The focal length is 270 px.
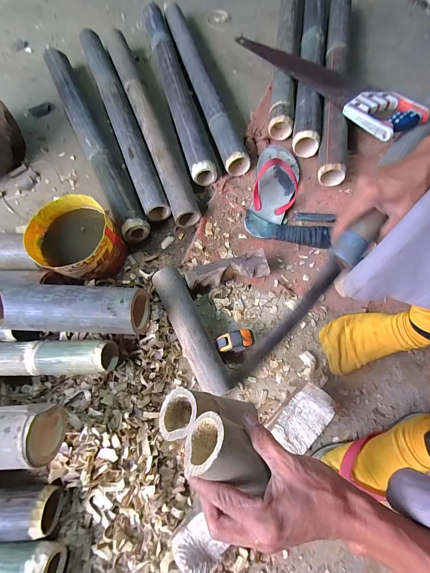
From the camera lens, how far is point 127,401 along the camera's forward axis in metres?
0.478

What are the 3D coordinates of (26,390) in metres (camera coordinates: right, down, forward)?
(-0.324, 0.182, 0.499)

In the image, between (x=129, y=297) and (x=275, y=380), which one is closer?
(x=129, y=297)

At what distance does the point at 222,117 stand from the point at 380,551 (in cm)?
73.1

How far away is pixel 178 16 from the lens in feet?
2.574

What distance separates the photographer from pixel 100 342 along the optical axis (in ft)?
1.520

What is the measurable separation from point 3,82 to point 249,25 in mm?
738

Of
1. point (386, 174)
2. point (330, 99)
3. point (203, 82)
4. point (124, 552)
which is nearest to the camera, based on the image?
point (386, 174)

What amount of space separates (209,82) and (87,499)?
88.9 centimetres

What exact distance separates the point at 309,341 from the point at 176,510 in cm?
35.0

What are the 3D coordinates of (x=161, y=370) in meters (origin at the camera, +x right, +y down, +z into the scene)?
(-0.094, 0.152, 0.499)

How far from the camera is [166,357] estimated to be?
0.507 m

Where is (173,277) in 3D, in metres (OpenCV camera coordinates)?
(-0.074, -0.017, 0.515)

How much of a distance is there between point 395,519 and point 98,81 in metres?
1.021

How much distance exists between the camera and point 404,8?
712 mm

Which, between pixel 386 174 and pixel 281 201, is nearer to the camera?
pixel 386 174

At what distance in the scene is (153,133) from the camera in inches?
25.08

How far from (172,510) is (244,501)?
28.3cm

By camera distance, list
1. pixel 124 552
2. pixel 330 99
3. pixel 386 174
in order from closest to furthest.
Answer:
pixel 386 174 → pixel 124 552 → pixel 330 99

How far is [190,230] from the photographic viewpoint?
60.7 cm

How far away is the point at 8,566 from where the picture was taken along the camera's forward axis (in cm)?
37.6

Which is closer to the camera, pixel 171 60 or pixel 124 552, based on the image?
pixel 124 552

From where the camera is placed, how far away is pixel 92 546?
42.3 cm
